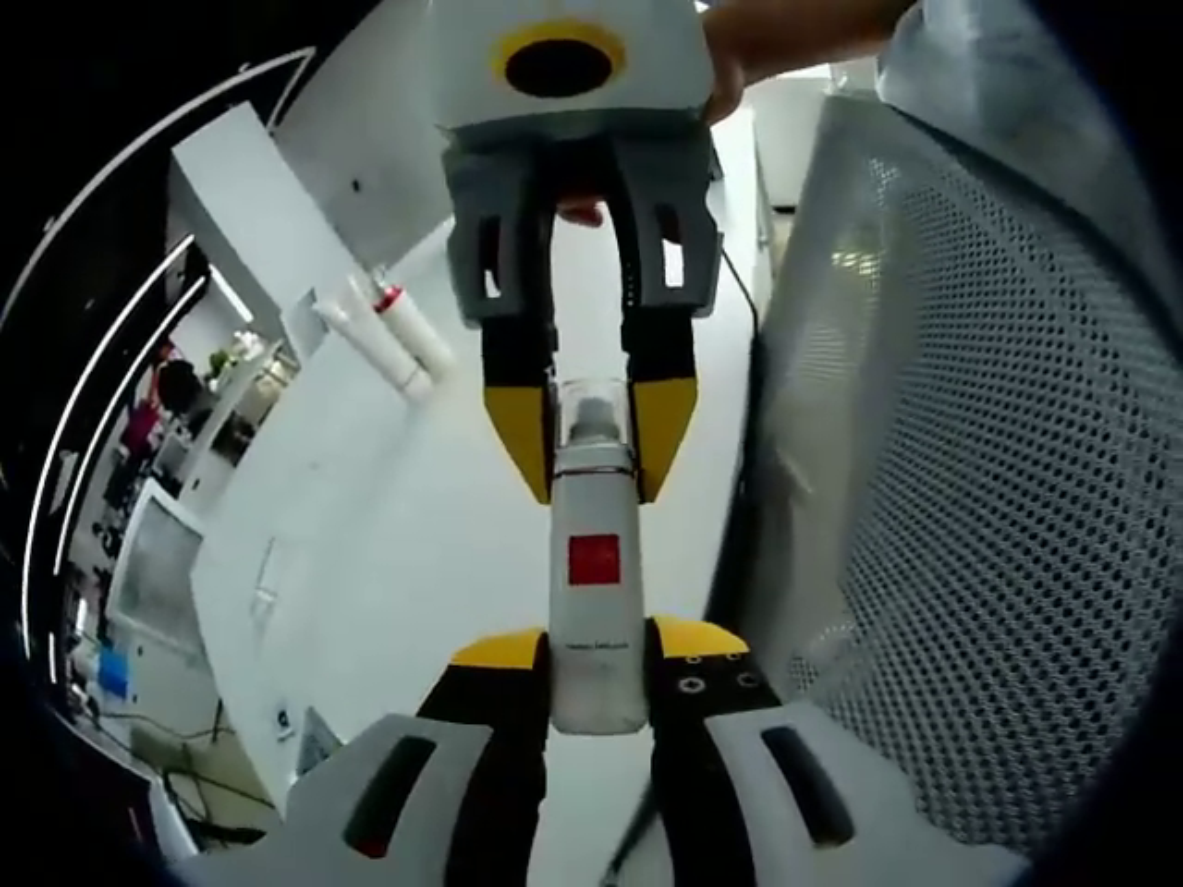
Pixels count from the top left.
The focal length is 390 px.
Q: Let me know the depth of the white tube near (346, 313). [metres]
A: 0.349m.
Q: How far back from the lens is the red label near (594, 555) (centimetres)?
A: 10.8cm.
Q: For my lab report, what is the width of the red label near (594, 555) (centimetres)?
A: 1.5cm.
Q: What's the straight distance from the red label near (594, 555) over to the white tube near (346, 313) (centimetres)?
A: 40.6cm.
